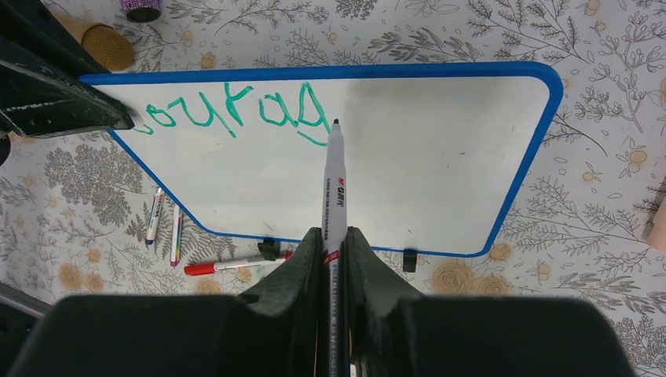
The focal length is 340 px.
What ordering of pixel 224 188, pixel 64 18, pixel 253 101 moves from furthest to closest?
pixel 64 18 → pixel 224 188 → pixel 253 101

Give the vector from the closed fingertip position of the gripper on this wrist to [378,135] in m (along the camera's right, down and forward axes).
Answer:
(0.024, -0.049, 0.036)

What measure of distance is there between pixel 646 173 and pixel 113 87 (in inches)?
17.24

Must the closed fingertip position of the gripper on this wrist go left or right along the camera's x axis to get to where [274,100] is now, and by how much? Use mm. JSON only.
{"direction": "left", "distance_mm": 34}

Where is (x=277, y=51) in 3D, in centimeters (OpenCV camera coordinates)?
(-6.3, -15.2, 36.4)

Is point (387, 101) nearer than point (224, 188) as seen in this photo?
Yes

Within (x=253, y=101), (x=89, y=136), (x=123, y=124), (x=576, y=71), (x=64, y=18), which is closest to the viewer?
(x=253, y=101)

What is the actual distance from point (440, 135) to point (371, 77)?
2.02 inches

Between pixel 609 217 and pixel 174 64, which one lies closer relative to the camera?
pixel 609 217

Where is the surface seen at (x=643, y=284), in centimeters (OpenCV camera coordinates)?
(29.0, 8.7, 31.7)

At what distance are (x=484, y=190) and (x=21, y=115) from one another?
309mm

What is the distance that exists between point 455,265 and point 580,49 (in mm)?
232

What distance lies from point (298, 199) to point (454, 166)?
0.121 m

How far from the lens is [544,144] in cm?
32.0

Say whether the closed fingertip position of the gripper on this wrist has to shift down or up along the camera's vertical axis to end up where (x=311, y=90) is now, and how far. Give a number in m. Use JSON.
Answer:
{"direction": "up", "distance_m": 0.070}

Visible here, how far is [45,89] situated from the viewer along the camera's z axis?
0.216 m

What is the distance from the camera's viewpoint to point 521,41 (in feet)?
1.026

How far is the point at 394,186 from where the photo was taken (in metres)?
0.222

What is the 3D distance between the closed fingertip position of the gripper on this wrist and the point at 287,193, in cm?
11.6

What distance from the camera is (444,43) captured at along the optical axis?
32.8 centimetres

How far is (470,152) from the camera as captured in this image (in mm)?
190

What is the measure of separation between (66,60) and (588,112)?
42.0 centimetres

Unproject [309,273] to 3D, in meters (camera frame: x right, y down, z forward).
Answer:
(-0.007, 0.022, 0.093)

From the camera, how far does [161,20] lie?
0.388 meters

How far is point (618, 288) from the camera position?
0.322 meters

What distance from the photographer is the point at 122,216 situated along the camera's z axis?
435 mm

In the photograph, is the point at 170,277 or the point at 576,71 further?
the point at 170,277
